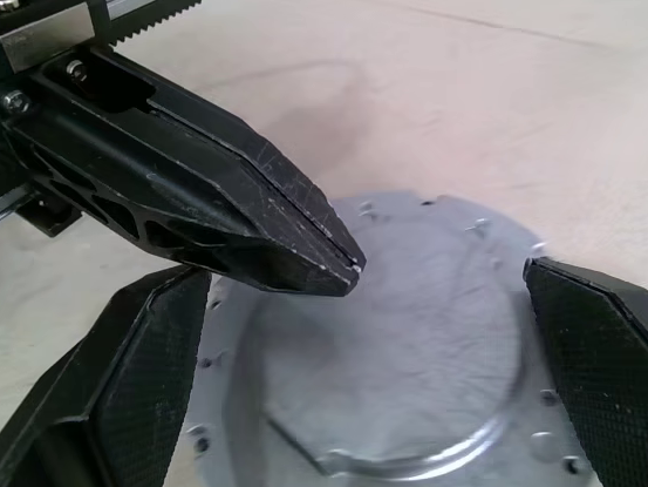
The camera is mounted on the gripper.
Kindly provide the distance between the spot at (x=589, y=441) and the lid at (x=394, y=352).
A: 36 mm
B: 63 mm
A
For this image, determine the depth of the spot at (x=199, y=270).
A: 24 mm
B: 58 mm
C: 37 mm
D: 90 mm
D
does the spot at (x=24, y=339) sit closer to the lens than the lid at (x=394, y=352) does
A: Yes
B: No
B
